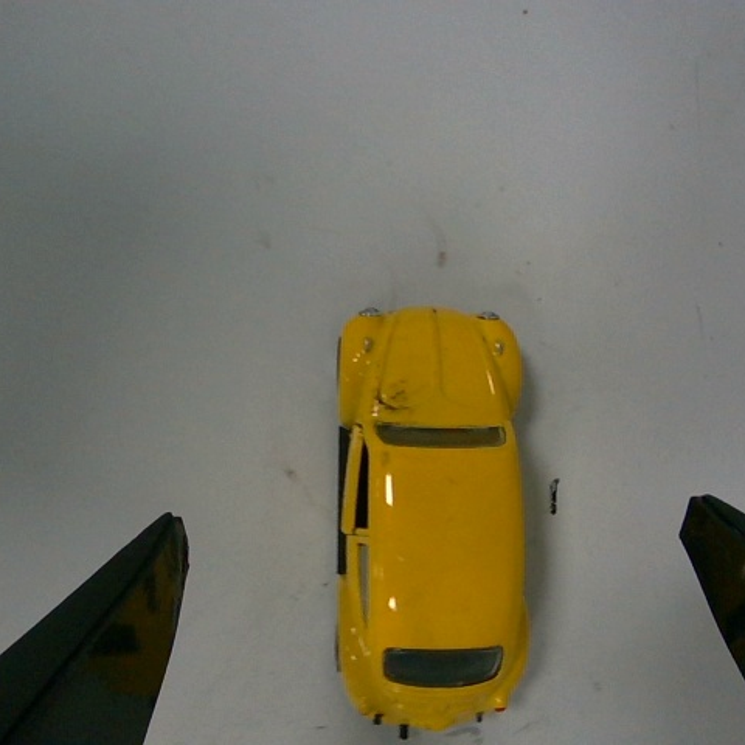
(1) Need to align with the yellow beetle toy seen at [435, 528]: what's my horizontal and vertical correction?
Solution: Move 8 mm to the right and 24 mm down to align with the yellow beetle toy seen at [435, 528].
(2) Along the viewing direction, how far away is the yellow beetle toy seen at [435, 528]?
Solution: Roughly 133 mm.
